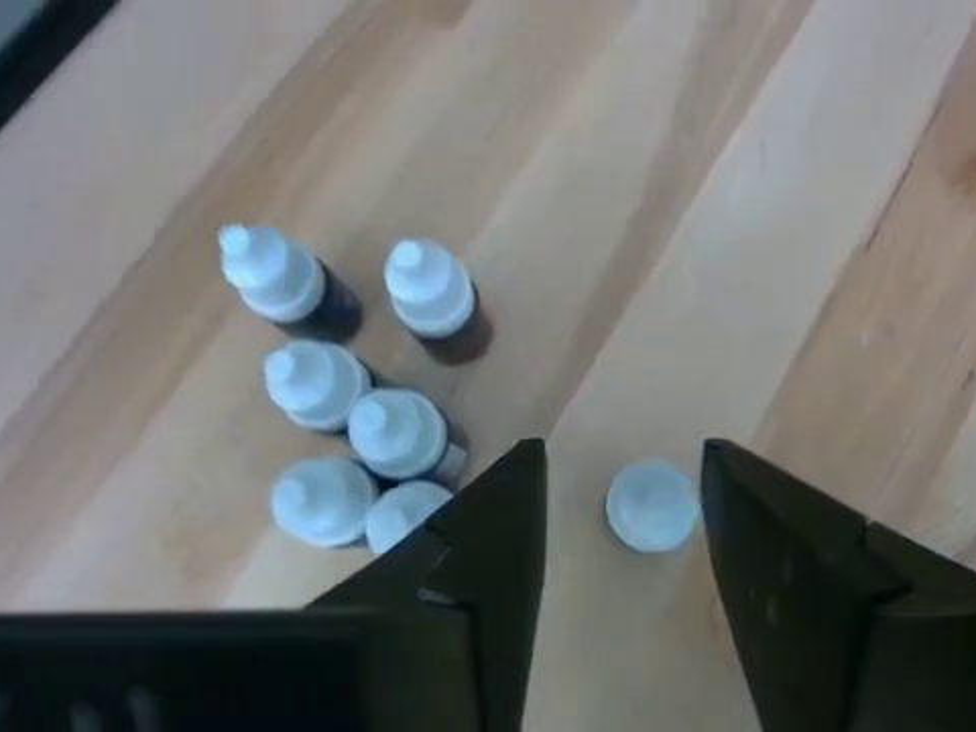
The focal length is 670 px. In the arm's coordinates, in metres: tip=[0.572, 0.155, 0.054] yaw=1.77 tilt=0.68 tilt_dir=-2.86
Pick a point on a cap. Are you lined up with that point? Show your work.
Cap: pixel (651, 505)
Spot straight below the gripper: (633, 507)
Offset right in the image ≈ 0.004 m
Offset up in the image ≈ 0.000 m
Image right, in the arm's axes = (cos(yaw), sin(yaw)) = (cos(1.77), sin(1.77)) = (-0.198, 0.980)
Image up, in the arm's axes = (-sin(yaw), cos(yaw)) = (-0.980, -0.198)
Move = offset right × image right + offset up × image up = 0.004 × (-0.198, 0.980) + 0.000 × (-0.980, -0.198) = (-0.001, 0.004) m
Target = tip + move = (0.572, 0.155) + (-0.001, 0.004) = (0.571, 0.159) m
Length of the move = √((-0.001)² + 0.004²) = 0.004 m
Lined up (within 0.02 m)? 0.004 < 0.02, so yes
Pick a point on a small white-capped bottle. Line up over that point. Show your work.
Small white-capped bottle: pixel (295, 293)
Spot straight below the gripper: (633, 507)
Offset right in the image ≈ -0.073 m
Offset up in the image ≈ 0.042 m
Image right, in the arm's axes = (cos(yaw), sin(yaw)) = (cos(1.77), sin(1.77)) = (-0.198, 0.980)
Image up, in the arm's axes = (-sin(yaw), cos(yaw)) = (-0.980, -0.198)
Move = offset right × image right + offset up × image up = -0.073 × (-0.198, 0.980) + 0.042 × (-0.980, -0.198) = (-0.027, -0.080) m
Target = tip + move = (0.572, 0.155) + (-0.027, -0.080) = (0.545, 0.075) m
Length of the move = √((-0.027)² + (-0.080)²) = 0.084 m
Lined up already (within 0.02 m)? 0.084 ≥ 0.02, so no
